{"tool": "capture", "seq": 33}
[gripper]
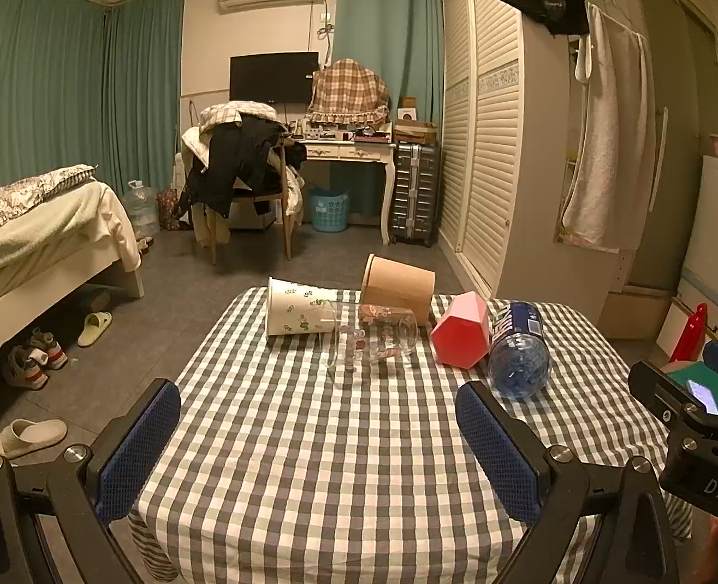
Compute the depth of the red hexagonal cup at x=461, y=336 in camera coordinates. Roughly 35.2 centimetres from the viewpoint.
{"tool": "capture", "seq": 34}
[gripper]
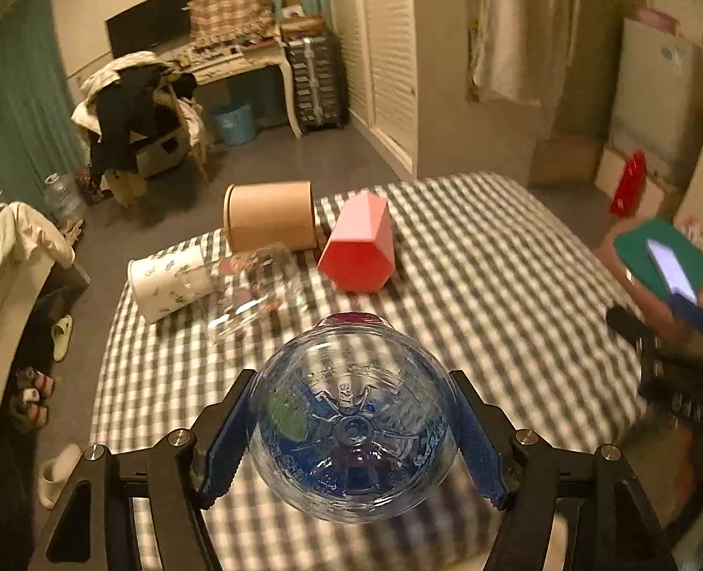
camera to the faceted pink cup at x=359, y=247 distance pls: 25.9 centimetres from the camera.
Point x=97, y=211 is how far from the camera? Around 176.5 centimetres.
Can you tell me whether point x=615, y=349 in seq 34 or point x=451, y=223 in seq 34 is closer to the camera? I'd say point x=615, y=349 in seq 34.
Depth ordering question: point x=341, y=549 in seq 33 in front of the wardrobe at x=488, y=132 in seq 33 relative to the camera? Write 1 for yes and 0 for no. 1
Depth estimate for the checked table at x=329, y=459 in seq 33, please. Estimated at 24.5 centimetres.
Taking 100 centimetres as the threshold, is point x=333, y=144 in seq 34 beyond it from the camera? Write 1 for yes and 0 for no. 1
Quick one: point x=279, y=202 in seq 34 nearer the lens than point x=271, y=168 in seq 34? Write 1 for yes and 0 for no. 1
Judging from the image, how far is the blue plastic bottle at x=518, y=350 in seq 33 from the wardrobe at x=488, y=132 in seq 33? Estimated: 151.2 centimetres.
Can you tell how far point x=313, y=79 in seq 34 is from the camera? The camera is 170.9 centimetres from point x=313, y=79 in seq 34.
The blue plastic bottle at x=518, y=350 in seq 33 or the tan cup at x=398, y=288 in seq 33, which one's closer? Closer: the blue plastic bottle
